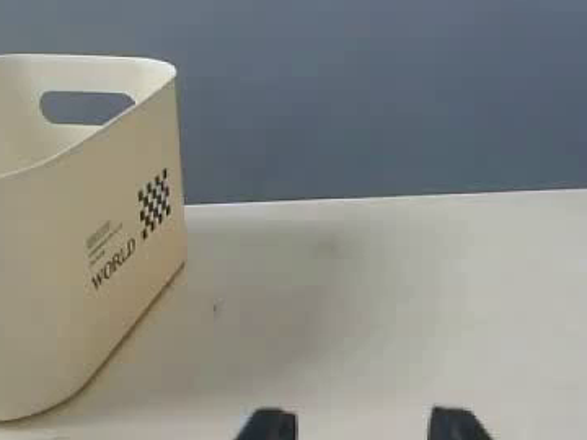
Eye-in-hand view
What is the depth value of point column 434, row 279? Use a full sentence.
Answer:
The distance between the lens and point column 434, row 279 is 56.1cm.
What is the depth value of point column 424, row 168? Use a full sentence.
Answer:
The distance between the lens and point column 424, row 168 is 97.5cm.
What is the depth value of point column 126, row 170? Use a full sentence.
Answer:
The distance between the lens and point column 126, row 170 is 48.5cm.
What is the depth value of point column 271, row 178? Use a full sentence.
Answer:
The distance between the lens and point column 271, row 178 is 98.2cm.
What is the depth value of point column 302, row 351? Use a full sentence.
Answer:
The distance between the lens and point column 302, row 351 is 49.1cm.
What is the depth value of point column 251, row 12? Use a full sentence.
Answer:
The distance between the lens and point column 251, row 12 is 89.3cm.
